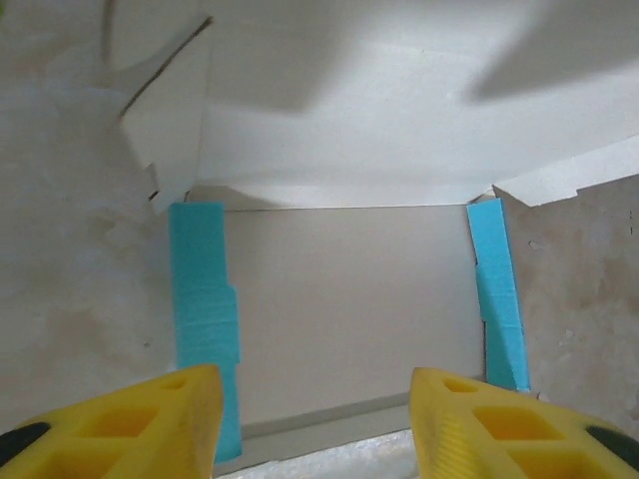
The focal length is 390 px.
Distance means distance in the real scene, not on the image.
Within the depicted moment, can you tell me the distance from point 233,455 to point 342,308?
0.333 feet

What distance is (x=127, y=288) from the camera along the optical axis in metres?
0.207

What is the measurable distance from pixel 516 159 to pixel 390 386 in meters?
0.152

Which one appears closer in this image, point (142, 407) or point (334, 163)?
point (142, 407)

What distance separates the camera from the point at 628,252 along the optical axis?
1.096 feet

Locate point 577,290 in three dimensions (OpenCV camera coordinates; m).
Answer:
(0.210, 0.038, 0.309)

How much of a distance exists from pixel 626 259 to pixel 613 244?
0.018 meters

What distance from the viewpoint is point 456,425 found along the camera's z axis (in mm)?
66

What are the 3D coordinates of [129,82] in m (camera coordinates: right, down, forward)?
(-0.105, -0.091, 0.222)

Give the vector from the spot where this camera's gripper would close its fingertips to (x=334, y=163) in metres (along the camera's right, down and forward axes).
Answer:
(0.009, -0.070, 0.082)

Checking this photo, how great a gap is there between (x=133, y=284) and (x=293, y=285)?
8.8 centimetres

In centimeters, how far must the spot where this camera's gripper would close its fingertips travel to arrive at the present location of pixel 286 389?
14.2

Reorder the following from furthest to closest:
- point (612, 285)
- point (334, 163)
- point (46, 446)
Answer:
1. point (612, 285)
2. point (334, 163)
3. point (46, 446)

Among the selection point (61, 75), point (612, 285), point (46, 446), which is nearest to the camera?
point (46, 446)

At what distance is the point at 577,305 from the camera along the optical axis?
307mm

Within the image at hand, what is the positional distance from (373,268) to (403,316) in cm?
3.7

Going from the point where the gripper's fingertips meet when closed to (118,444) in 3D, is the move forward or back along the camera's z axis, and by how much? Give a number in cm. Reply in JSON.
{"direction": "back", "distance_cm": 3.5}

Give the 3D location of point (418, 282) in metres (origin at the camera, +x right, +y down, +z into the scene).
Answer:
(0.071, 0.027, 0.263)

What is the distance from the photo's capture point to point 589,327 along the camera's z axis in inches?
12.09

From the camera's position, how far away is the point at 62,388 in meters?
0.191

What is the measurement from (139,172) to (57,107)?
53 mm

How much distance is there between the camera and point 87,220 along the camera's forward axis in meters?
0.205

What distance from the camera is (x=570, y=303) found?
304mm

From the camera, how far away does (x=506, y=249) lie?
10.19 inches

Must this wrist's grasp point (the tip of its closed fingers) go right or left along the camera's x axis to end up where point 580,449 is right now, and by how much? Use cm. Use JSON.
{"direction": "right", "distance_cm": 3.9}

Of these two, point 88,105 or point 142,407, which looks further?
point 88,105

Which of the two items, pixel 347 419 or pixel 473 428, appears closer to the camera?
pixel 473 428
